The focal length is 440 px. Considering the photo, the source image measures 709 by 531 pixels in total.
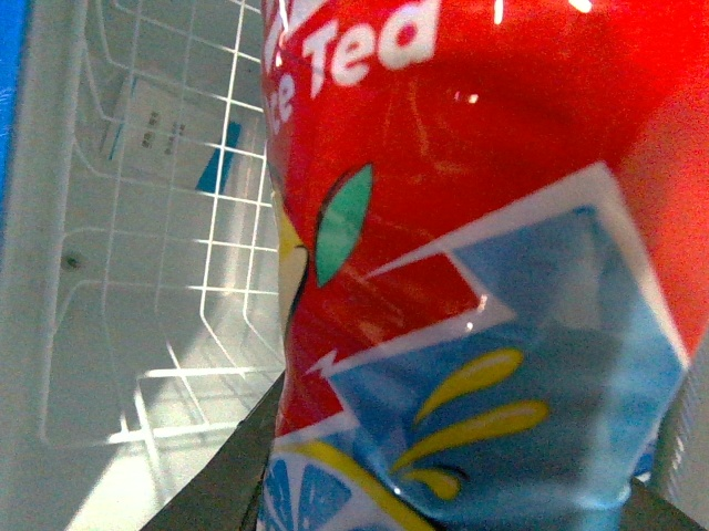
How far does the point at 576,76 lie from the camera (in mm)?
52

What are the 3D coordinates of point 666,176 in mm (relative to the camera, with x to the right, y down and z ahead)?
(40, -12, 56)

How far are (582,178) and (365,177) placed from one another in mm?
27

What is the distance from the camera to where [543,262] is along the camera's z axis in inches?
2.18

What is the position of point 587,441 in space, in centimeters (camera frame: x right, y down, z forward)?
(3.2, 2.4, 6.0)

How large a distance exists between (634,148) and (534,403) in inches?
1.37

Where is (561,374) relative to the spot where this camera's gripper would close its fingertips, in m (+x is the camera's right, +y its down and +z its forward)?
(0.020, -0.009, -0.042)

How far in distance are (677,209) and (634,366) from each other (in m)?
0.023

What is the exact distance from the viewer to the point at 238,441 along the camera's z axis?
2.87 inches

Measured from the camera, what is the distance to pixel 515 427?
0.193 ft

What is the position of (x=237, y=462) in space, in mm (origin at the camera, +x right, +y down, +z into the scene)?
(-18, 30, 68)

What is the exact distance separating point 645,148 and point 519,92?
18mm

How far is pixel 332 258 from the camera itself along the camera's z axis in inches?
2.47

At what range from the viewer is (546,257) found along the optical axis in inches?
2.18

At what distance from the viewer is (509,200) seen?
0.054 m

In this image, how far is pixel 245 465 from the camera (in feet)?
0.222

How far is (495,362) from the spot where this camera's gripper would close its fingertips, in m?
0.044

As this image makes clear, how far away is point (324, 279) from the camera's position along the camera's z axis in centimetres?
6.4
